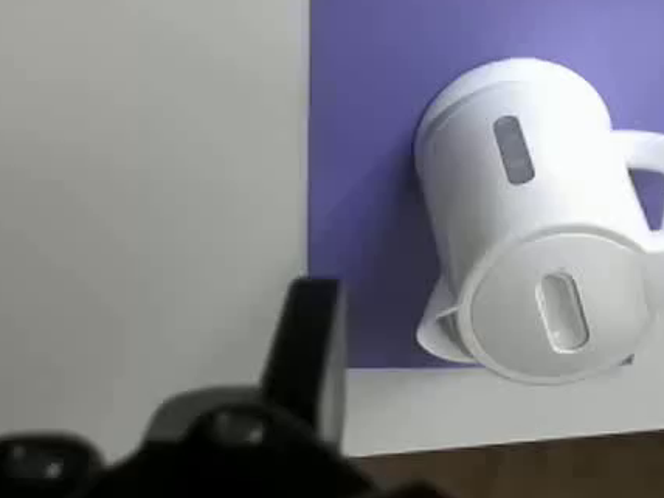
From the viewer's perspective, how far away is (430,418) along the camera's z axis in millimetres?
937

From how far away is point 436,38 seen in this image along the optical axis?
728mm

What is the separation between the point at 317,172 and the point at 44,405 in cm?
30.0

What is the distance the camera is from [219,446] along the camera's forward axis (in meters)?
0.115

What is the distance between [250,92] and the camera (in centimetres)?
75.2

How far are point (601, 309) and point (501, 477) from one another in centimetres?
164.4

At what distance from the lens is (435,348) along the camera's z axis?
0.847 m

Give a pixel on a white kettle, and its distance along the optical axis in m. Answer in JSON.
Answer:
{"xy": [512, 171], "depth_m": 0.663}

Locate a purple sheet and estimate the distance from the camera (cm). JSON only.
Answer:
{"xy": [373, 98], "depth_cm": 75.4}

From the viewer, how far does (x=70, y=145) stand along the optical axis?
0.772 metres

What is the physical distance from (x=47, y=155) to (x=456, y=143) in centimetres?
27.5

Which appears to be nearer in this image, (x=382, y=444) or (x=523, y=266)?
(x=523, y=266)

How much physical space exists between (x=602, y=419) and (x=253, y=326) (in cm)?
30.7

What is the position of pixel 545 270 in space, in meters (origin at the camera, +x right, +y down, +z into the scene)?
(0.121, 0.012, 0.638)

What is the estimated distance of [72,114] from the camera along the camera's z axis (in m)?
0.759

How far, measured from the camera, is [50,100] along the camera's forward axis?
2.468 ft

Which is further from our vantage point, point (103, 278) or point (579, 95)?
point (103, 278)

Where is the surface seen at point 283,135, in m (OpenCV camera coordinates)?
(-0.032, -0.077, 0.772)

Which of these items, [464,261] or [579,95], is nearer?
[464,261]
